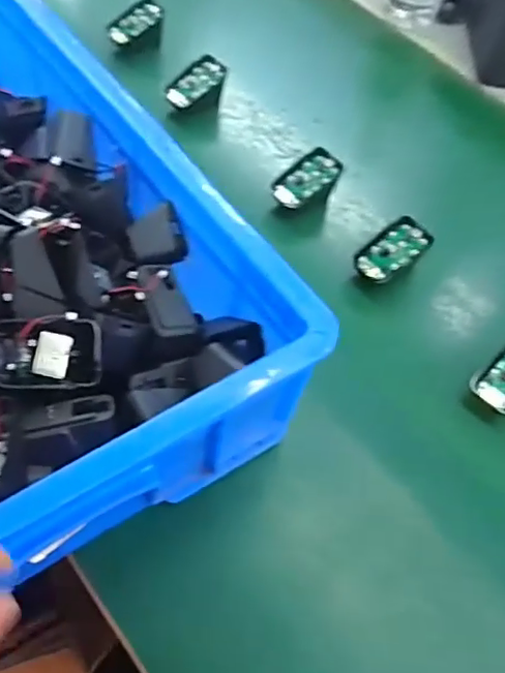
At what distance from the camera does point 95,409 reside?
365mm

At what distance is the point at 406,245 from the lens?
607mm

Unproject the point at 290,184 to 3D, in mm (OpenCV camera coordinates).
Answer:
(33, -148, 654)

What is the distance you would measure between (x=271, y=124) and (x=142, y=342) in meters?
0.410

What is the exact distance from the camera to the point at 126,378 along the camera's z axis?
401 mm

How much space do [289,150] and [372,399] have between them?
301 millimetres

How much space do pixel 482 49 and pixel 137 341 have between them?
2.102 feet

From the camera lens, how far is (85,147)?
48.1cm

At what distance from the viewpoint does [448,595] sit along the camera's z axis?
17.81 inches

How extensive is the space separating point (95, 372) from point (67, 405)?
31mm

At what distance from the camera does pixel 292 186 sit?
0.653 meters

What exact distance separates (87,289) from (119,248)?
63 mm

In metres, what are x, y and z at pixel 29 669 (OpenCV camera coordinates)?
(-0.387, 0.581, 0.896)

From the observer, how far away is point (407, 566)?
0.463m

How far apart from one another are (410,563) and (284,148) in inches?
18.65

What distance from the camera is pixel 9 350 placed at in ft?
1.218

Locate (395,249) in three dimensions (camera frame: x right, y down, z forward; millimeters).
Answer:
(130, -74, 606)

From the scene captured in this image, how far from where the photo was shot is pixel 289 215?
667 millimetres
